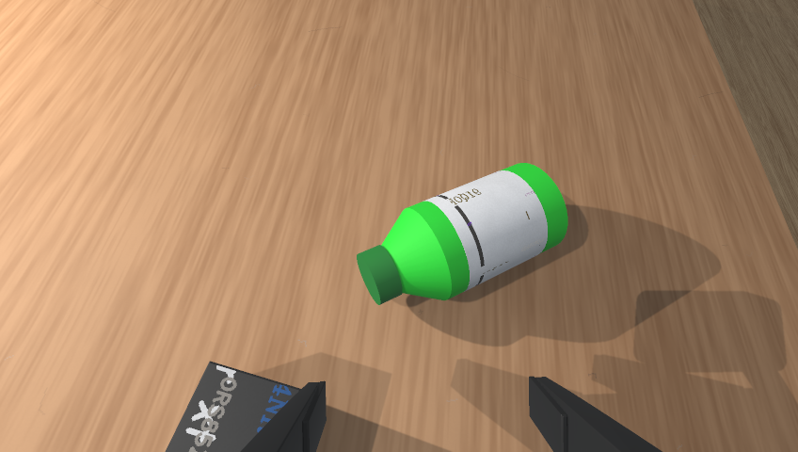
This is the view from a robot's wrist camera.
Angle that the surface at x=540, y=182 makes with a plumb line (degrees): 86
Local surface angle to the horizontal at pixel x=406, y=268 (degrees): 43
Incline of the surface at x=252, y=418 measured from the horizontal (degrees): 0
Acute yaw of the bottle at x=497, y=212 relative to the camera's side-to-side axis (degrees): 28
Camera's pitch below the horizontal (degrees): 61
